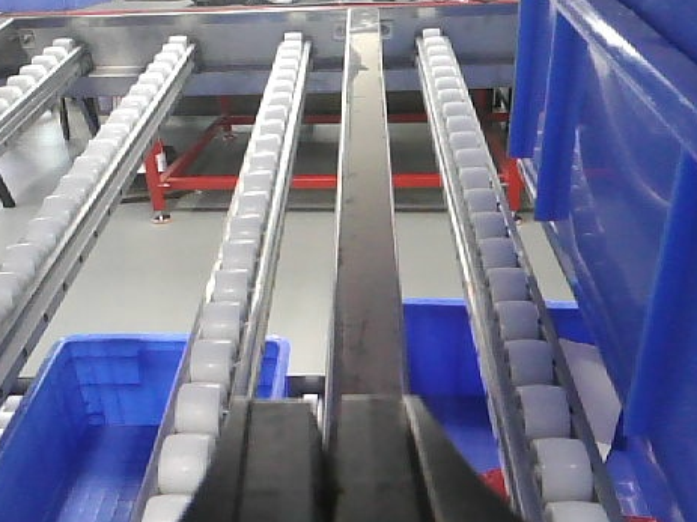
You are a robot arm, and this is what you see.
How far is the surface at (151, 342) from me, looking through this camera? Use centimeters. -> It's 105.5 cm away.
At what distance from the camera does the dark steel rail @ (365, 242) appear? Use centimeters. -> That's 47.5 cm.
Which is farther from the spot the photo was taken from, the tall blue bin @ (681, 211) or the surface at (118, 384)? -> The surface at (118, 384) is farther.
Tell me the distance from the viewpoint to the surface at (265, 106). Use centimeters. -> 83.8 cm or so.
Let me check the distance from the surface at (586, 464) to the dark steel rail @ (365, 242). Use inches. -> Best guess: 7.5 in.
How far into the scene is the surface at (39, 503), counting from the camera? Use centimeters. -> 94.5 cm from the camera.
